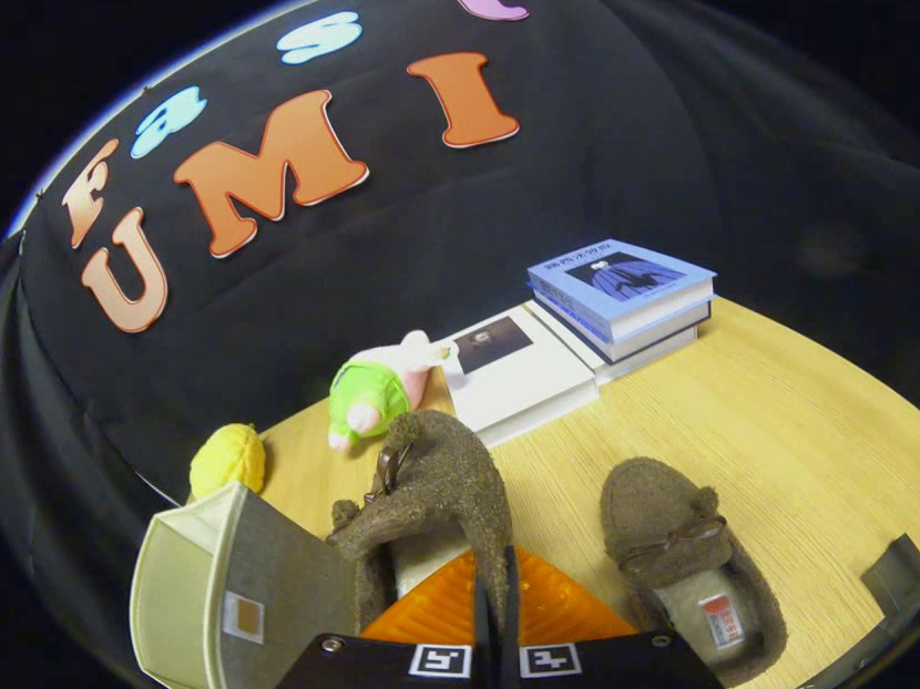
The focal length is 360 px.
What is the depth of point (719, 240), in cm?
72.3
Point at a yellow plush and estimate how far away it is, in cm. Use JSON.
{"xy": [228, 460], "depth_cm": 45.0}
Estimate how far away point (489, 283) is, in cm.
71.7
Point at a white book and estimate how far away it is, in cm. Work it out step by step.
Location: (519, 380)
Endpoints: (453, 400), (566, 347)
Apparent size = √((566 − 453)² + (400 − 347)²) = 125 px
Physical size ≈ 16.4 cm
Depth = focal length × physical size ÷ apparent size = 360 × 16.4 ÷ 125 = 47.2 cm
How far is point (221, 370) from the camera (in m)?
0.644
